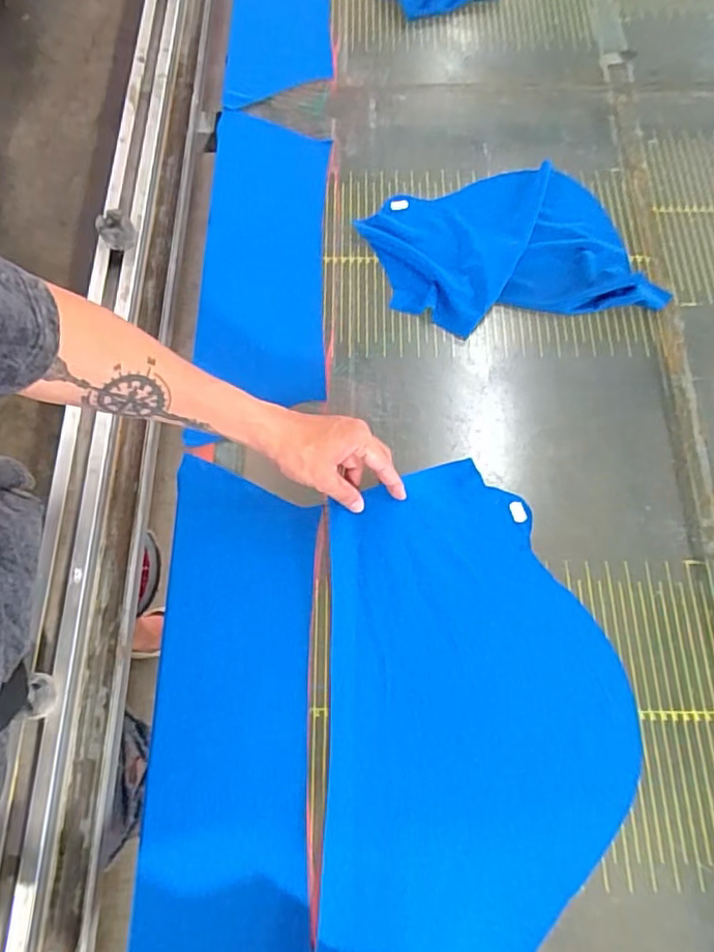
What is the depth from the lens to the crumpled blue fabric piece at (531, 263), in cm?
78.1
